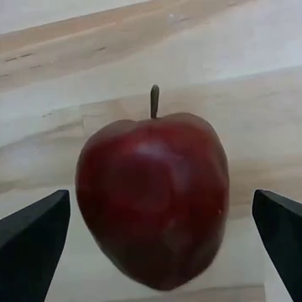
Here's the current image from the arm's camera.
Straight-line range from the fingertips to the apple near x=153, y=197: 0.7 in.
